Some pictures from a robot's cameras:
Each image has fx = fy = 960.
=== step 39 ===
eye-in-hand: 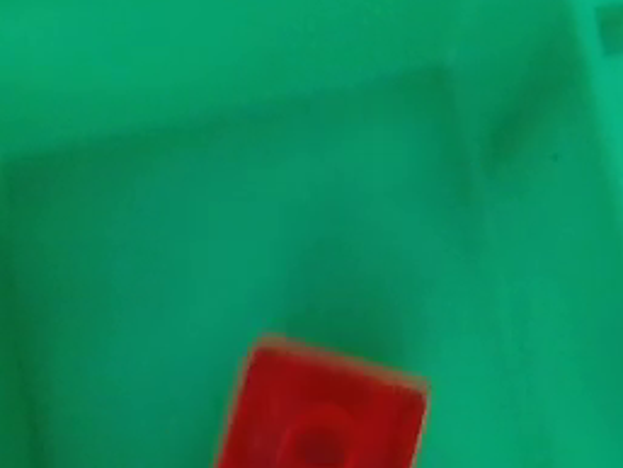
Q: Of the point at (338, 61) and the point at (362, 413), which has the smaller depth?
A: the point at (362, 413)
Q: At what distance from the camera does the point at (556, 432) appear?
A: 17.3 cm
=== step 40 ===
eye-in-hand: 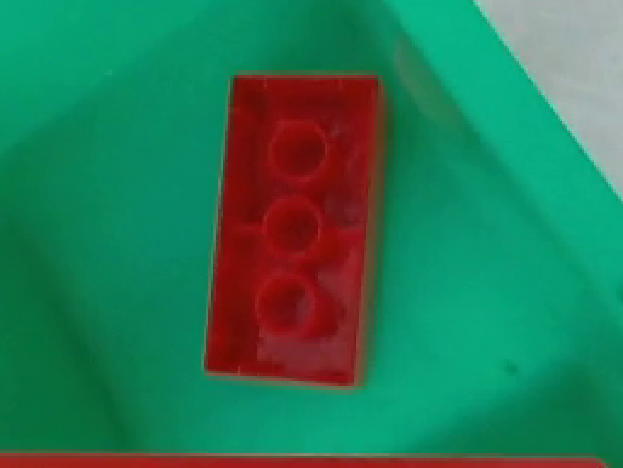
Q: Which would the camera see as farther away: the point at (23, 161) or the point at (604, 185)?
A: the point at (23, 161)
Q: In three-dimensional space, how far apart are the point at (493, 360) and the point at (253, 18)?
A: 9.7 cm
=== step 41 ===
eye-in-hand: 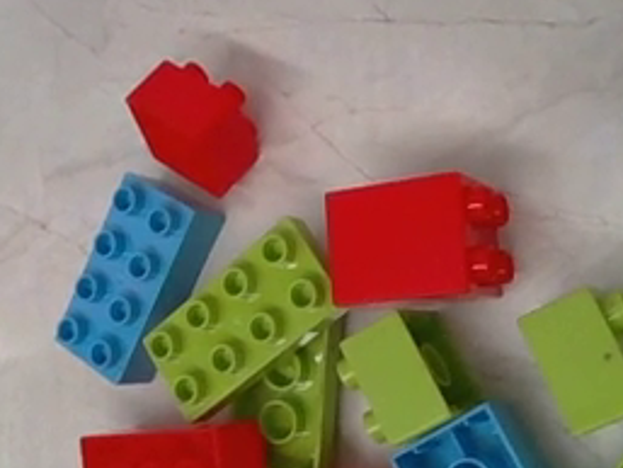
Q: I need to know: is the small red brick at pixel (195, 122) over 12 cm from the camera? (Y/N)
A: Y
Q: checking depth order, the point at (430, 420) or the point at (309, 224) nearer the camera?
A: the point at (430, 420)
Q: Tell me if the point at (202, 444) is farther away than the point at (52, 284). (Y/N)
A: N
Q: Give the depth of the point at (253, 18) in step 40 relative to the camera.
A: 22.8 cm
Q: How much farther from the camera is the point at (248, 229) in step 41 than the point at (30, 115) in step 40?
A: 8.1 cm
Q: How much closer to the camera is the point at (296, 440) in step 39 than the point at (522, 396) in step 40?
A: 6.2 cm
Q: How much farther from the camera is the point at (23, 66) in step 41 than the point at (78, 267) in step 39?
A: 16.9 cm
